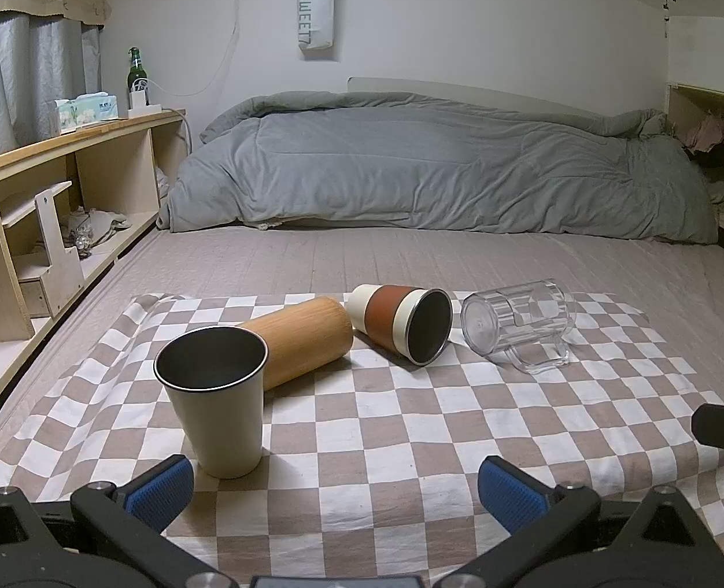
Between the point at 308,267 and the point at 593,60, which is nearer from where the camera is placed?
the point at 308,267

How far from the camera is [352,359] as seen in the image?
0.469 metres

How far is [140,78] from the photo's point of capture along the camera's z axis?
117.7 cm

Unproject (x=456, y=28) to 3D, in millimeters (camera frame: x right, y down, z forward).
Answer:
(340, -954, 1298)

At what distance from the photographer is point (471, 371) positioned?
17.92 inches

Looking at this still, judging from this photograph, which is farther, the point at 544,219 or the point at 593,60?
the point at 593,60

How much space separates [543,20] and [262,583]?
5.882 feet

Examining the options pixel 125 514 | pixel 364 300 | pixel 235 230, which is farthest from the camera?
pixel 235 230

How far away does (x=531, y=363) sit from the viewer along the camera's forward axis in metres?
0.474

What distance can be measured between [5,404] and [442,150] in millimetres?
1182

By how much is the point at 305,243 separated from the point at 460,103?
31.63 inches

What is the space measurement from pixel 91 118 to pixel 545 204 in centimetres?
126.7

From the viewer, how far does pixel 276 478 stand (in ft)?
1.040

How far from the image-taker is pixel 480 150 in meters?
1.229

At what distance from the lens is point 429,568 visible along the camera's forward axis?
0.902ft

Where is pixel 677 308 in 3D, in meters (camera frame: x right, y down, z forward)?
(0.724, 0.002, 0.800)

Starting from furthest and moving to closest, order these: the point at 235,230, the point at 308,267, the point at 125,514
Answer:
1. the point at 235,230
2. the point at 308,267
3. the point at 125,514

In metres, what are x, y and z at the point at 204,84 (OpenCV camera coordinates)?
(-0.521, -0.742, 1.296)

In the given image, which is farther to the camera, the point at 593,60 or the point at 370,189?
the point at 593,60

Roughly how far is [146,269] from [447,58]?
1.204 meters

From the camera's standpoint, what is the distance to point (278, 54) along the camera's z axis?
1287 millimetres

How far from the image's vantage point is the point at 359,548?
0.919 ft

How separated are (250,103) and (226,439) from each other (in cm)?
121.6
